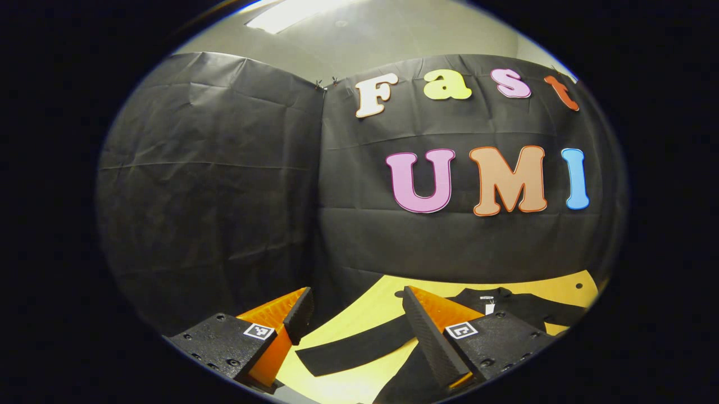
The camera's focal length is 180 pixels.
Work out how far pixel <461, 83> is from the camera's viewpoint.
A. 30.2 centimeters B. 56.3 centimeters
B
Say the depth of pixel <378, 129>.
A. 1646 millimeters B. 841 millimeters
B
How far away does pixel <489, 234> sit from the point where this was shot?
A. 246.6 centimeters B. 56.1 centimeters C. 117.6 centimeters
B
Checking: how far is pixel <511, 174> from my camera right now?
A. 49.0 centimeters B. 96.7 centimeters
A
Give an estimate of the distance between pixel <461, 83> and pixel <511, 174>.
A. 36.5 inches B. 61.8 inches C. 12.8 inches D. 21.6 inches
D
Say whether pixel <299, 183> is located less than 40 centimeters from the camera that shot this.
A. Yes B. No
B
